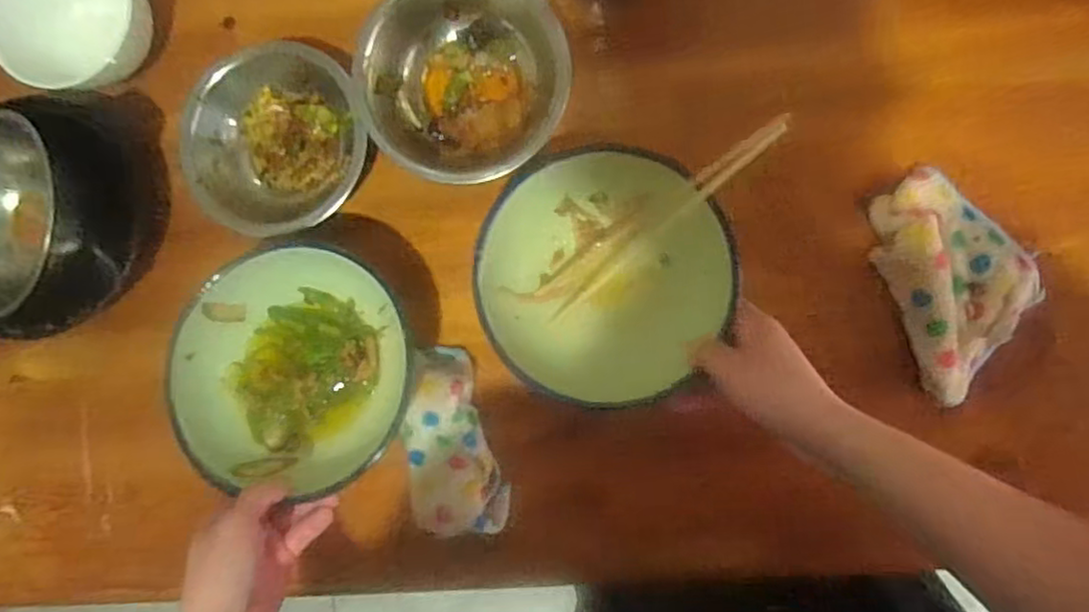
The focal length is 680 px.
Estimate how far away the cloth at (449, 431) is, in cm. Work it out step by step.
Endpoints: (436, 346), (462, 535)
True span ~ 14.5 cm
Span in the image = sqrt((462 - 436)**2 + (535 - 346)**2) = 191 px
Distance = focal length * true span / span in the image = 680 * 14.5 / 191 = 51.6 cm
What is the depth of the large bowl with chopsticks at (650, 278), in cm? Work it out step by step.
Endpoints: (510, 371), (788, 115)
True span ~ 26.6 cm
Span in the image = sqrt((788 - 510)**2 + (371 - 115)**2) = 378 px
Distance = focal length * true span / span in the image = 680 * 26.6 / 378 = 47.9 cm
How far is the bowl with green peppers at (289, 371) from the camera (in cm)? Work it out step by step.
Endpoints: (294, 240), (294, 502)
True span ~ 19.3 cm
Span in the image = 502 - 240 = 262 px
Distance = focal length * true span / span in the image = 680 * 19.3 / 262 = 50.1 cm
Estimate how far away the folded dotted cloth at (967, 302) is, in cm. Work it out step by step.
Endpoints: (868, 204), (1014, 335)
True span ~ 14.0 cm
Span in the image = sqrt((1014 - 868)**2 + (335 - 204)**2) = 196 px
Distance = focal length * true span / span in the image = 680 * 14.0 / 196 = 48.6 cm
